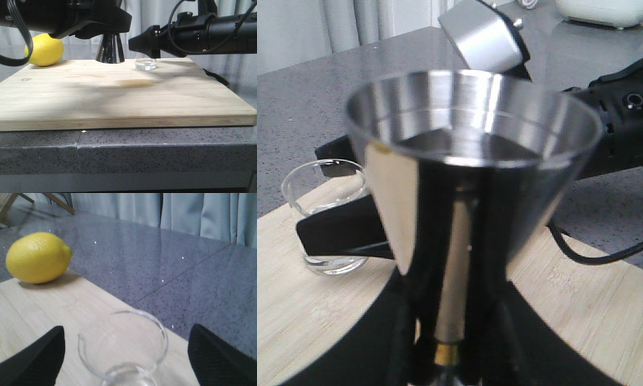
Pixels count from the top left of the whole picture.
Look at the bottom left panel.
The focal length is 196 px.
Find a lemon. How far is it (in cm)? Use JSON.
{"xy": [38, 257], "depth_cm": 24.3}
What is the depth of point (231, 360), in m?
0.078
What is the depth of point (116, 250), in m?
0.432
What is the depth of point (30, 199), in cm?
107.3
